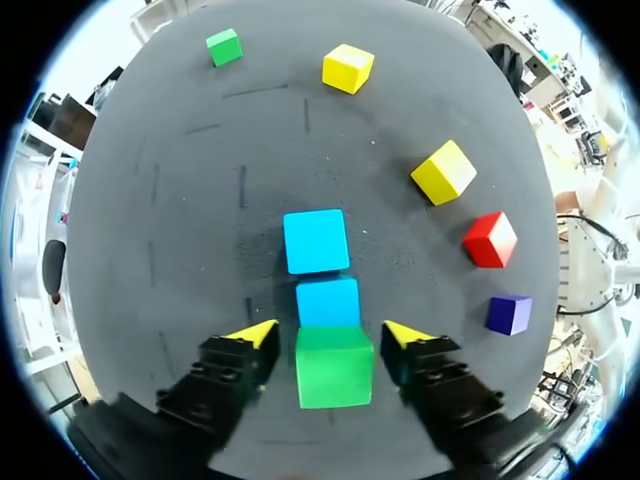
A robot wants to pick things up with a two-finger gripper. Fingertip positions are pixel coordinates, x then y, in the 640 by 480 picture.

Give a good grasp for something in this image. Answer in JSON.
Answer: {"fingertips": [[277, 332], [378, 328]]}

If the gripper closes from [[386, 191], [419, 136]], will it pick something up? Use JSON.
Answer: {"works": false, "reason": "slips"}

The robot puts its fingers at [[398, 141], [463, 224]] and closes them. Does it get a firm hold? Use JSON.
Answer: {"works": true}

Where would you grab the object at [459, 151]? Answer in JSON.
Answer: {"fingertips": [[413, 147], [460, 206]]}

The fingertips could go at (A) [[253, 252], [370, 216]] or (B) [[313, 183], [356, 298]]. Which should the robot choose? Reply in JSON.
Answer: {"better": "A", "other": "blocked"}

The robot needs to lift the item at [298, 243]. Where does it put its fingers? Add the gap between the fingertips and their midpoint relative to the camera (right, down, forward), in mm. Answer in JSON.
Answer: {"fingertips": [[271, 249], [358, 239]], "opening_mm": 52, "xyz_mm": [-8, 0, 124]}

